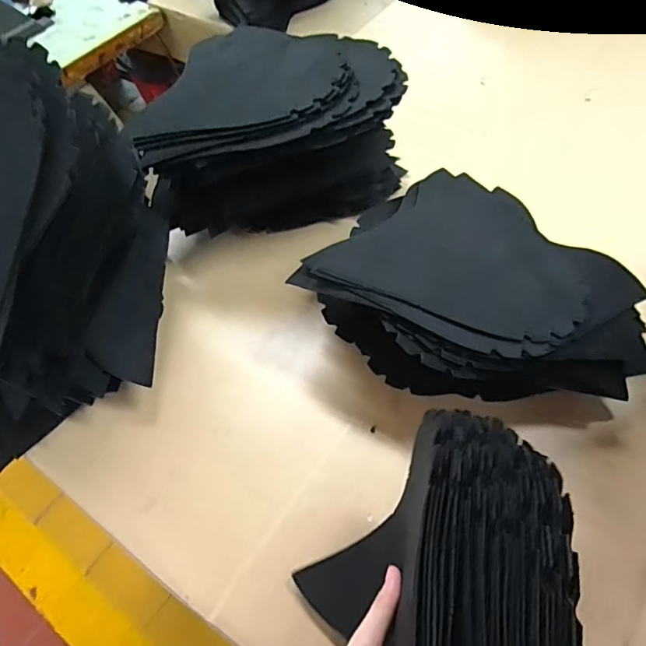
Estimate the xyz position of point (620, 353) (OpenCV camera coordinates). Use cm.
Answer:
(29.9, 3.1, 49.8)

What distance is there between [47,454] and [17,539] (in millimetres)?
910

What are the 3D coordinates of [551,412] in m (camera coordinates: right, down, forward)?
(0.240, 0.094, 0.521)

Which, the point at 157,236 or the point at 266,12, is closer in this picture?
the point at 157,236

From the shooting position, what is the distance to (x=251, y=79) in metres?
0.60

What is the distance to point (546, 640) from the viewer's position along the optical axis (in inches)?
8.59

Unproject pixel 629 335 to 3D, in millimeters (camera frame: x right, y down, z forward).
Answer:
(310, 13, 502)

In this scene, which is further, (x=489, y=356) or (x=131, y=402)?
(x=131, y=402)

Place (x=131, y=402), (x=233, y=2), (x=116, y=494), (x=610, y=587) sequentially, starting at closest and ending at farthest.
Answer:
(x=610, y=587)
(x=116, y=494)
(x=131, y=402)
(x=233, y=2)

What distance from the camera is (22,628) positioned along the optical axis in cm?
110.1

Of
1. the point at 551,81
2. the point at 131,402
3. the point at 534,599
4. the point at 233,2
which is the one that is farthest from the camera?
the point at 233,2

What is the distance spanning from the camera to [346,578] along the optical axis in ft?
1.41

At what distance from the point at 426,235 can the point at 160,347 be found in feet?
1.11

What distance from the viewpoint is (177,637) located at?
1.10 metres

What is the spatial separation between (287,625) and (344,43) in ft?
2.06

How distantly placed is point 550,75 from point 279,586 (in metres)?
0.89

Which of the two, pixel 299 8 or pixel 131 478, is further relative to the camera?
pixel 299 8

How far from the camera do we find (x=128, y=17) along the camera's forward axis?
44.79 inches

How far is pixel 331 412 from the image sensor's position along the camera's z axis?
21.31 inches

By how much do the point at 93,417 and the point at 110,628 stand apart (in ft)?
2.72

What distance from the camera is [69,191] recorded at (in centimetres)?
42.7

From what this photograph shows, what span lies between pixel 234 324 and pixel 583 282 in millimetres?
397

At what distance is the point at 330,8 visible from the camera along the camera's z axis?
1.07m
